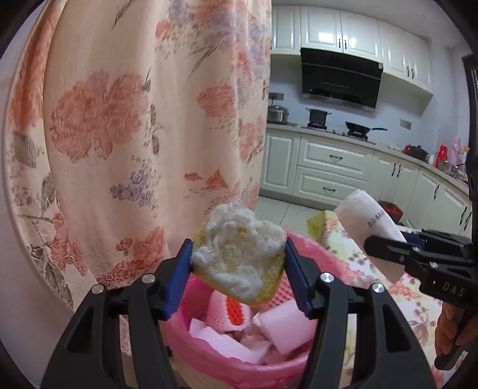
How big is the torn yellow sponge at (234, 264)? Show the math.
Actual size: about 5.1 cm
Opposite edges: (219, 292), (260, 219)
Size in the image = sqrt((260 - 219)^2 + (292 - 219)^2) = 84 px
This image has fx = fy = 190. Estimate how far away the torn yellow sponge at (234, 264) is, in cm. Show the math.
Distance = focal length * actual size / size in the image = 190 * 5.1 / 84 = 11.5 cm
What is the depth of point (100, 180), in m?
0.15
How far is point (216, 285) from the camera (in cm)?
9.8
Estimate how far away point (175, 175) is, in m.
0.30
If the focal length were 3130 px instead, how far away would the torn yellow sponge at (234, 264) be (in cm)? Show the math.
Distance = focal length * actual size / size in the image = 3130 * 5.1 / 84 = 190.0 cm
